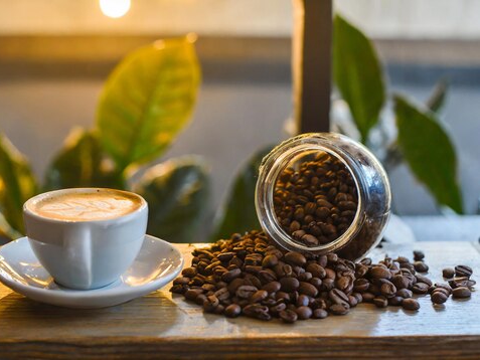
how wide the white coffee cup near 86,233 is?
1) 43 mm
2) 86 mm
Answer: 2
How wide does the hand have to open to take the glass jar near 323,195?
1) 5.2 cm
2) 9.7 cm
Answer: 2
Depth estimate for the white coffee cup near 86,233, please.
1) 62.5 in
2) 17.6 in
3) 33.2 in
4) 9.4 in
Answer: 3
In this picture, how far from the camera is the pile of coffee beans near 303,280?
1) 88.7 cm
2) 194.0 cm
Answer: 1
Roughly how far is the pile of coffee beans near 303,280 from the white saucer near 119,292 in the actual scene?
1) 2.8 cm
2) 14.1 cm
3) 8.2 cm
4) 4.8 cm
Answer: 2
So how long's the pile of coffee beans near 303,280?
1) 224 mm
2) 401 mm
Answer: 1
